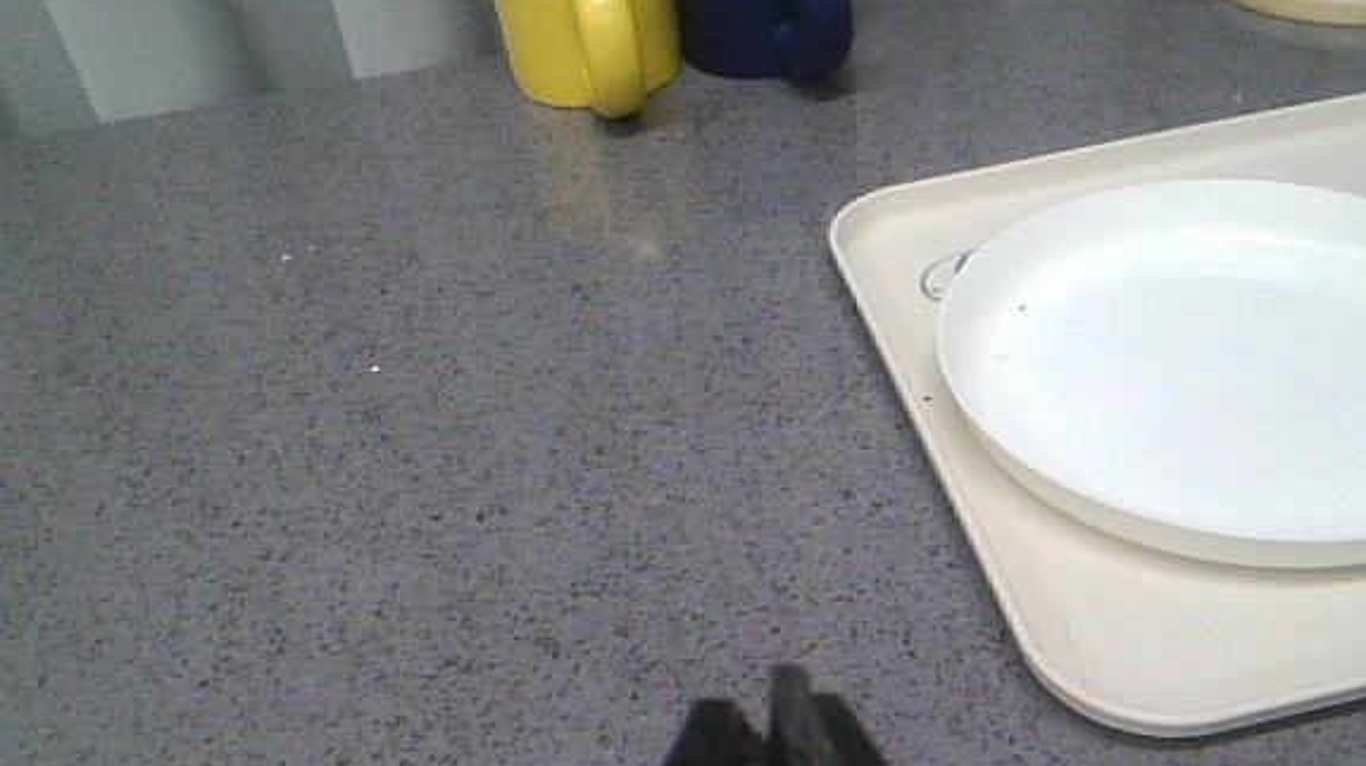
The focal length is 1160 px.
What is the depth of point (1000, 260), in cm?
40.9
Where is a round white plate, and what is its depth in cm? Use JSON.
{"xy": [1241, 372], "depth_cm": 37.1}
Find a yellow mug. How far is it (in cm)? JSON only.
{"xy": [584, 51], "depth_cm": 52.8}
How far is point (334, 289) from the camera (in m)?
0.470
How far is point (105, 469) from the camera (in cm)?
39.9
